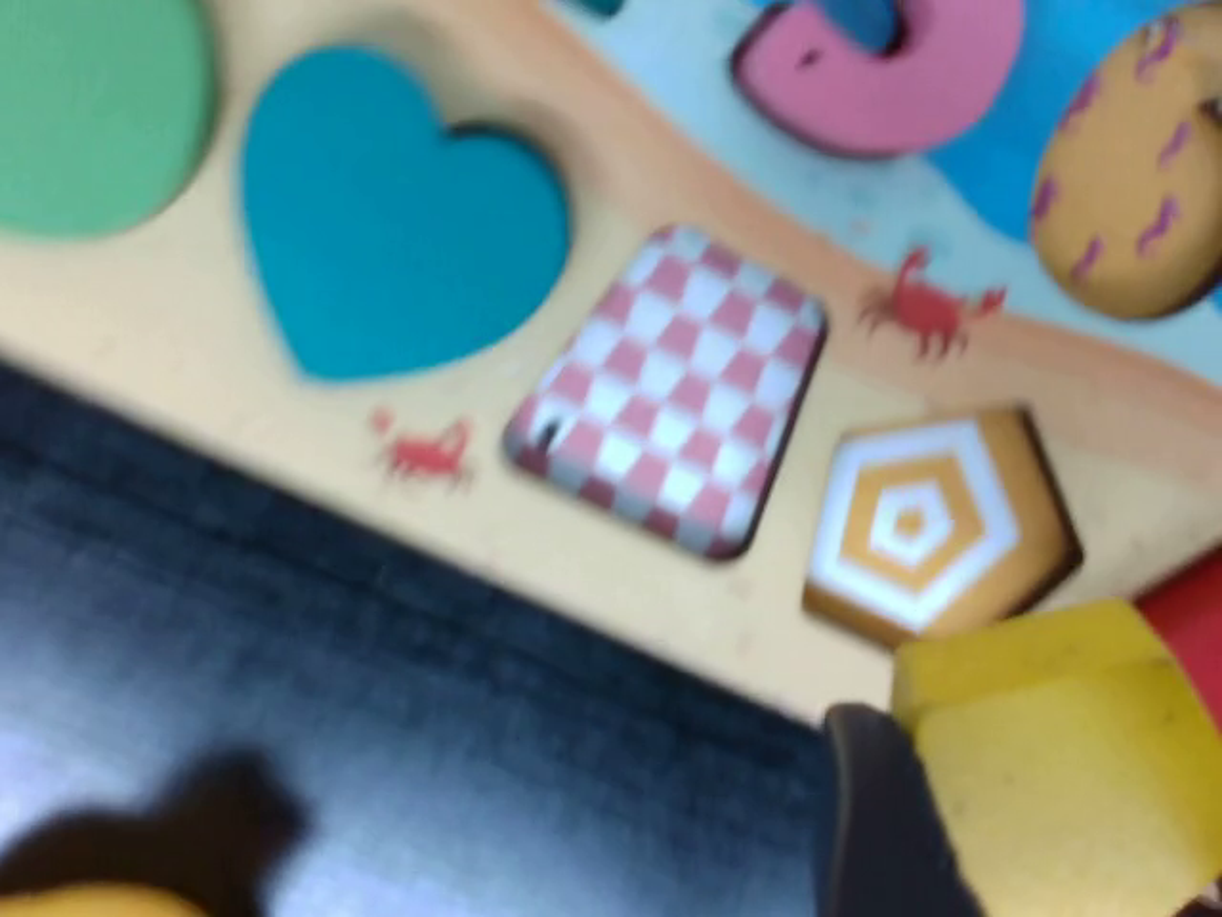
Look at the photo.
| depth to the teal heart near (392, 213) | 11.5cm |
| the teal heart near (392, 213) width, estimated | 3.0cm |
